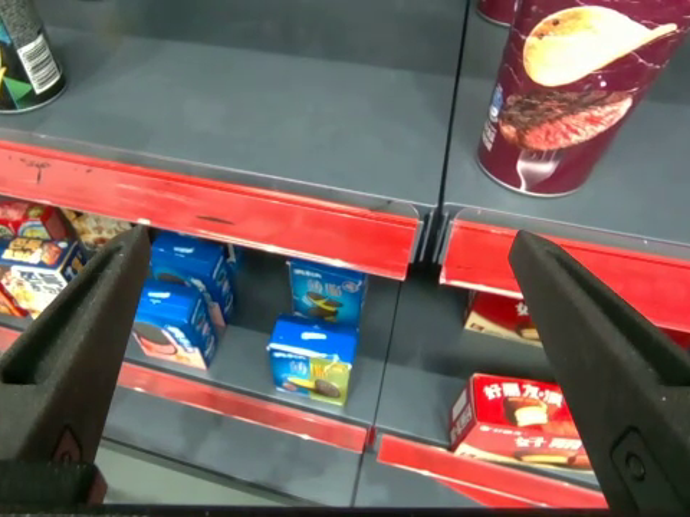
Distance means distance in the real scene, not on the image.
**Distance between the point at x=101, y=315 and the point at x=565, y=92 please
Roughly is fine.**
23 centimeters.

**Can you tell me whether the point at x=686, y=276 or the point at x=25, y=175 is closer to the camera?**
The point at x=686, y=276.

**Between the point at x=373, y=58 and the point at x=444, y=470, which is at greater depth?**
The point at x=444, y=470.

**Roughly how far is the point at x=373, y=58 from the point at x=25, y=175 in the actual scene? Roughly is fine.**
27 centimeters.

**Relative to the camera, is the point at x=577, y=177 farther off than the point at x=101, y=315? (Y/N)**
Y.

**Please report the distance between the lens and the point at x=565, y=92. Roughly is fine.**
24 centimeters.

